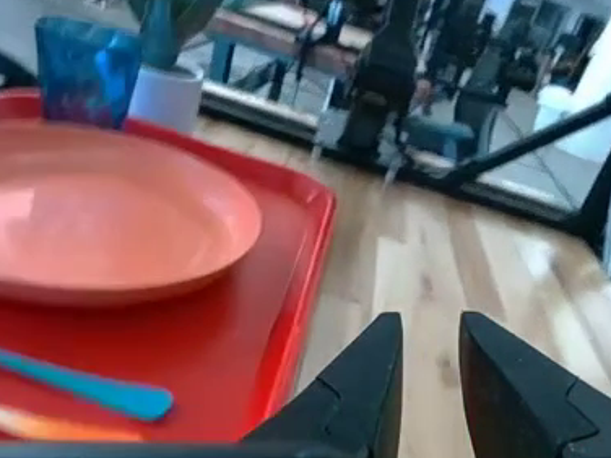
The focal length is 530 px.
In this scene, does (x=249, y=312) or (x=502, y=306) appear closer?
(x=249, y=312)

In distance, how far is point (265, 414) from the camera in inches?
11.29

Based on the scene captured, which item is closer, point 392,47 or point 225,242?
point 225,242

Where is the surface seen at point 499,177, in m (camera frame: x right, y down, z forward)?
(0.312, -0.083, 0.815)

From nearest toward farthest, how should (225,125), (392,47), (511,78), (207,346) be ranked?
(207,346)
(392,47)
(225,125)
(511,78)

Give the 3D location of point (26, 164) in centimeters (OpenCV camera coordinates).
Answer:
(-23.1, -5.3, 48.3)

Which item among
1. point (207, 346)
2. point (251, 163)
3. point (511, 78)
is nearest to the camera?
point (207, 346)

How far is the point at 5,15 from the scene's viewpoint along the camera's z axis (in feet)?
12.927

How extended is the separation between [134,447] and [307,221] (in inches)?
20.41

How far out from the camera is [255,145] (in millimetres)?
720

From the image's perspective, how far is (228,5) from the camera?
2.049ft

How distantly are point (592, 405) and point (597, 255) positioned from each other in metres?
0.749

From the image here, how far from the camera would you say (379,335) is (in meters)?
0.092

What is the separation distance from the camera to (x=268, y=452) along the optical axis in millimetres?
35

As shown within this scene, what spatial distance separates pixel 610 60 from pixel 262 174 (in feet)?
15.855

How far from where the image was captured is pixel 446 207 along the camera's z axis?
0.709 m

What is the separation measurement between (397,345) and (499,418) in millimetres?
20

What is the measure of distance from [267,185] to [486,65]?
1553 millimetres

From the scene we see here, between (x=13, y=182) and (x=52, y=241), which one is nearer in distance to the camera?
(x=52, y=241)

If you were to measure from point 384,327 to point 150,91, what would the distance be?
1.914ft

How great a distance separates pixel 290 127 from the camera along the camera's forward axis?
78.8 cm

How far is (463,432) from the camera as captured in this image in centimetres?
33.1

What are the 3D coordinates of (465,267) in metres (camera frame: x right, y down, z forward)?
(0.175, 0.042, 0.557)
